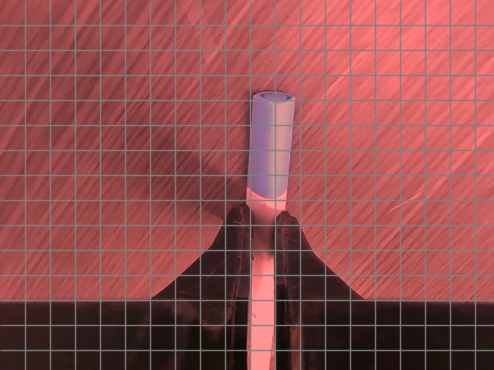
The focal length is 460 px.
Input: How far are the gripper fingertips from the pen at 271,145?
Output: 27 millimetres
